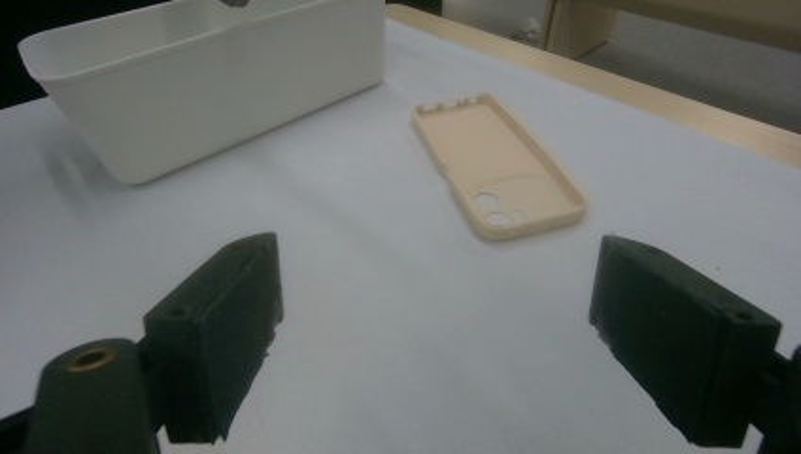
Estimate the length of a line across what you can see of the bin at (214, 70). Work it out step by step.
Real span ≈ 26.0 cm
Edge pixels: (66, 113), (384, 38)
Span in pixels = √((384 − 66)² + (113 − 38)²) = 327 px
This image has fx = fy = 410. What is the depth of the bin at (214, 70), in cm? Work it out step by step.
Distance from the camera = focal length × real span / span in pixels = 410 × 26.0 / 327 = 32.6 cm
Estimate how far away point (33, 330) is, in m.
0.237
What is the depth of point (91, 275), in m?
0.264
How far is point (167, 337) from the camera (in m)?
0.063
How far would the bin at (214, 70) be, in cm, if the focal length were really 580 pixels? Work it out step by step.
Distance from the camera = focal length × real span / span in pixels = 580 × 26.0 / 327 = 46.1 cm
